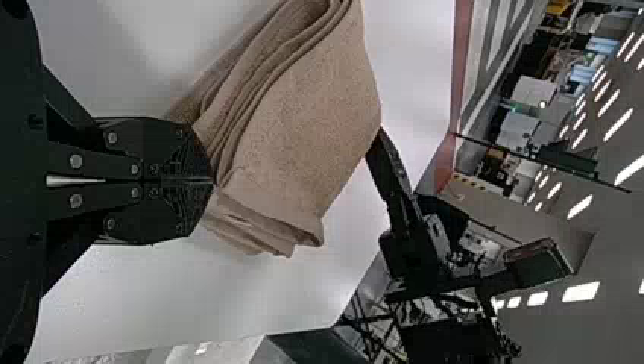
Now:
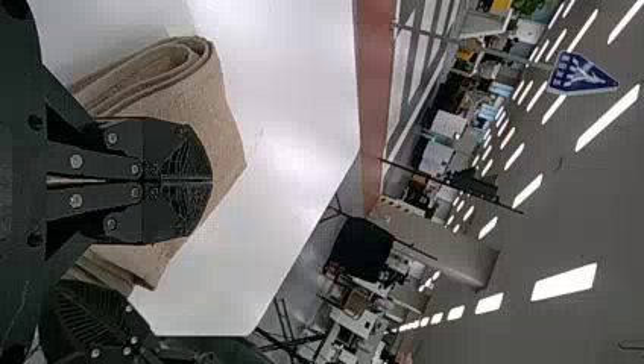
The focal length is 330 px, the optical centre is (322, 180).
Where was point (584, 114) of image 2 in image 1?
out of view
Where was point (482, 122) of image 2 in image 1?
[574, 86]
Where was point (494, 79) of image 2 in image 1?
[593, 34]
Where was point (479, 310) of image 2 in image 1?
[567, 298]
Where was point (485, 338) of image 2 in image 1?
[574, 330]
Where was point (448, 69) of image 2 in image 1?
[535, 27]
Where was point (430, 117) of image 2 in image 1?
[511, 84]
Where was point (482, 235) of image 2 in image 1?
[571, 216]
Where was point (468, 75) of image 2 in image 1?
[560, 32]
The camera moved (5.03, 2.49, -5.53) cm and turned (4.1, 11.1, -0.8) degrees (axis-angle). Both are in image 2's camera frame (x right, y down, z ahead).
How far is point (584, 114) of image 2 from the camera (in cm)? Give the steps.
Same point in image 1: out of view, so can't triangulate
Depth by eye: about 471.7 cm
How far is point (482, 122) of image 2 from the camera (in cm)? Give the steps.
Same point in image 1: (574, 86)
Lens distortion: small
Corrected for the turn = (574, 86) rotated by (-4.1, -11.1, 0.8) degrees = (483, 123)
Disparity in x = 483 - 482 = 1 px, too small to triangulate
Depth by eye: about 869.7 cm
